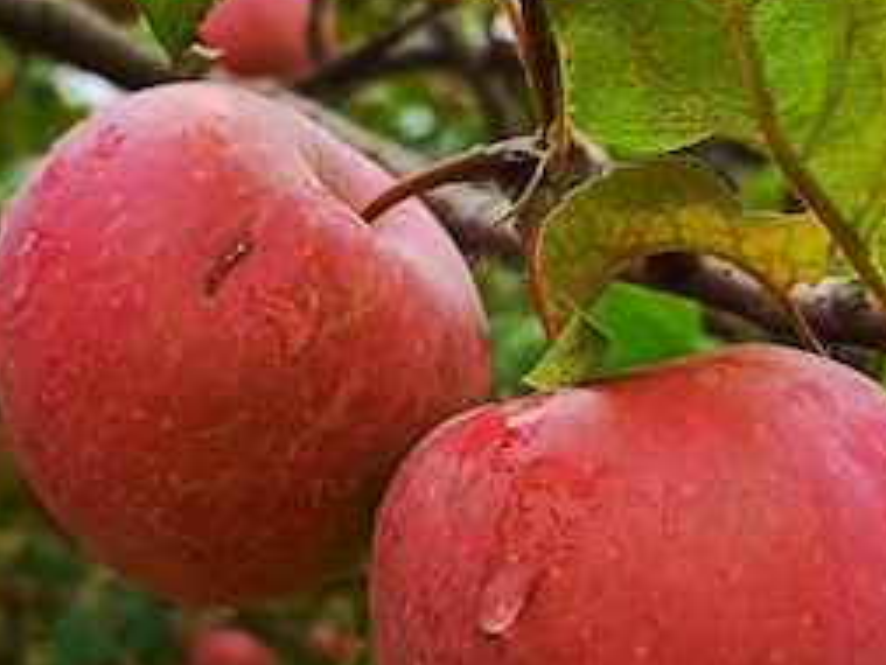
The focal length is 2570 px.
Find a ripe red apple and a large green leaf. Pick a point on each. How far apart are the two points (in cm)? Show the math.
Ripe red apple: at (691, 635), depth ≈ 32.4 cm
Large green leaf: at (653, 229), depth ≈ 33.8 cm
Gap across the image ≈ 5.2 cm
Depth gap = 33.8 - 32.4 = 1.4 cm
Distance = √(gap across the image² + depth gap²) = √(5.2² + 1.4²) = 5.4 cm
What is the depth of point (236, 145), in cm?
38.0
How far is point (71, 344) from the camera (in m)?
0.373
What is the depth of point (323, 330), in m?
0.368
